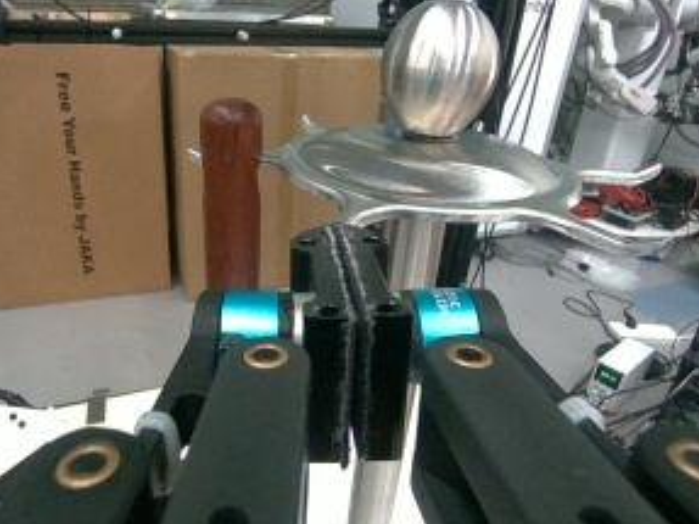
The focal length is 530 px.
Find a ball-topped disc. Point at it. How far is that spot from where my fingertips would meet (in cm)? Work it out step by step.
Where the fingertips would meet: pixel (322, 280), depth ≈ 11.2 cm
Ball-topped disc: pixel (439, 64), depth ≈ 14.0 cm
Forward = object depth − fingertip depth = 14.0 − 11.2 = 2.8 cm
Right of the fingertips ≈ 3.3 cm
Down from the fingertips ≈ -5.6 cm
Total distance = √(forward² + right² + down²) = √(2.8² + 3.3² + (-5.6)²) = 7.1 cm
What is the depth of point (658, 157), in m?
3.089
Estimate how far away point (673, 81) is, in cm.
262.3
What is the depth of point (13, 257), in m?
1.821
